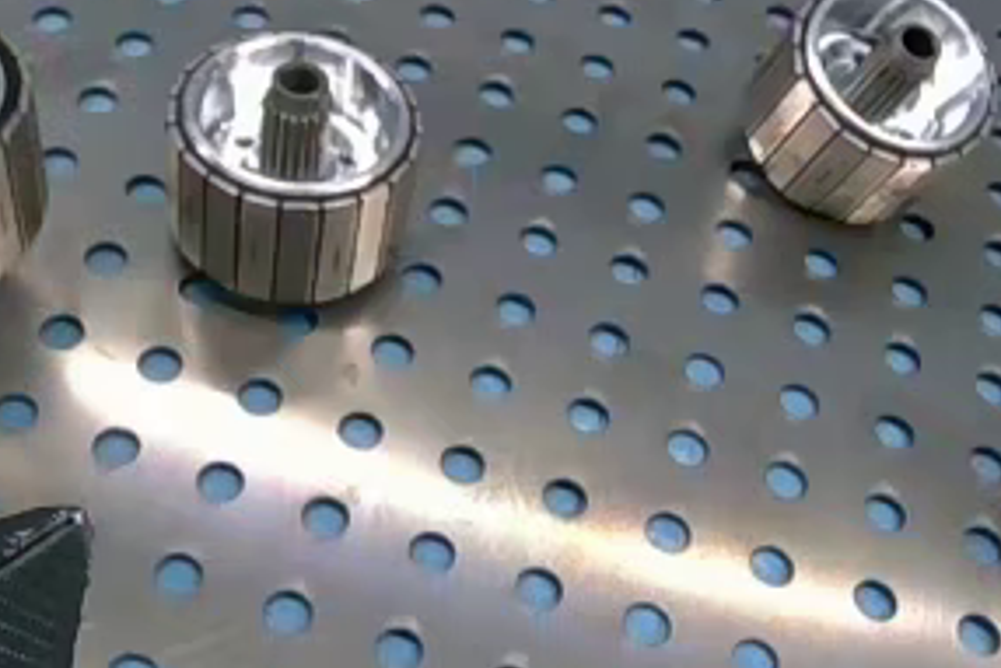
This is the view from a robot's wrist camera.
* **the metal roller near (295, 131) depth (from camera):** 20.4cm
* **width (the metal roller near (295, 131)):** 3.5cm
